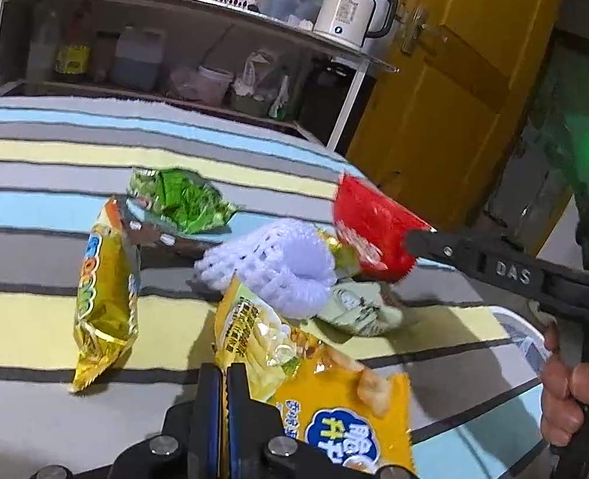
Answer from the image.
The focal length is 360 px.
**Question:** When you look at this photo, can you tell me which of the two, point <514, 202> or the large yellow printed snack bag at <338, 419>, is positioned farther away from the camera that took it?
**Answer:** Point <514, 202>.

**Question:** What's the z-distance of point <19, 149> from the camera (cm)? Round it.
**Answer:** 24 cm.

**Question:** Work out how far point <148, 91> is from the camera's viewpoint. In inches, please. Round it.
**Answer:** 41 in.

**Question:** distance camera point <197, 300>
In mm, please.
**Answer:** 187 mm.

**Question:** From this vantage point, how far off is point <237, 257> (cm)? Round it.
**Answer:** 17 cm.

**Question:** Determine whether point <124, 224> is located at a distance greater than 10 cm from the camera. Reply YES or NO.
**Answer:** YES.

